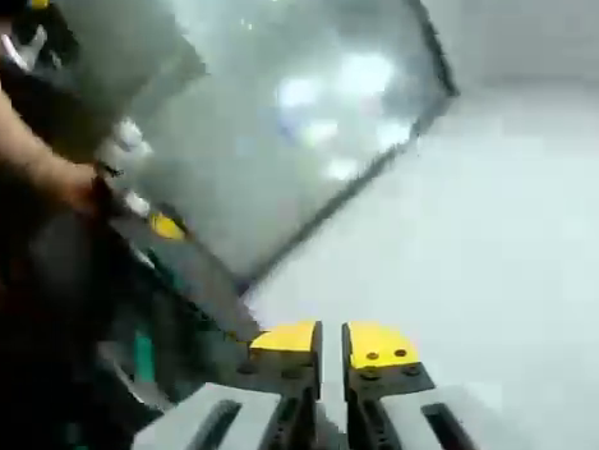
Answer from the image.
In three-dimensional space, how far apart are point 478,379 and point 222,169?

39.5 in.

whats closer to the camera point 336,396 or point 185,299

Point 185,299.

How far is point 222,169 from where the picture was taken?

37.1 in.

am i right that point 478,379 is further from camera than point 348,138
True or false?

False.

